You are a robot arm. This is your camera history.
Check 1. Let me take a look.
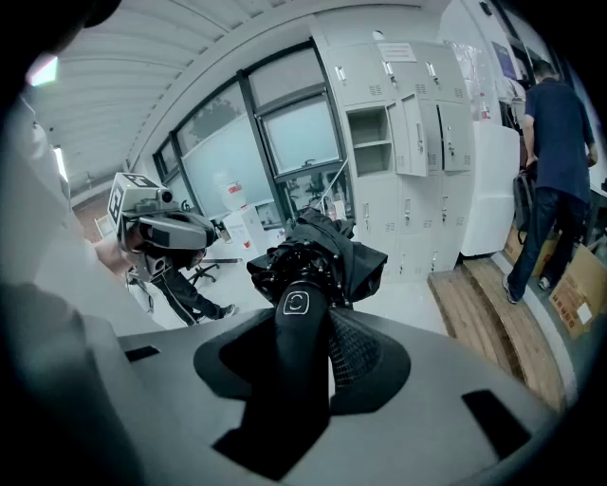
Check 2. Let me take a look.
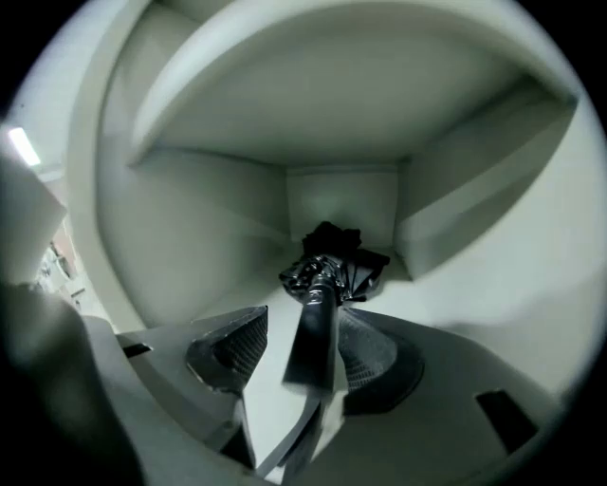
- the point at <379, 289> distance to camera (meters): 0.19
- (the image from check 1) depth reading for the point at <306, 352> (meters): 0.08
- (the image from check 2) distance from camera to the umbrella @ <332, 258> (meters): 0.17
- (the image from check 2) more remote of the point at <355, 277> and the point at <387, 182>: point at <387, 182>
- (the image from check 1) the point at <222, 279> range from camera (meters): 2.00
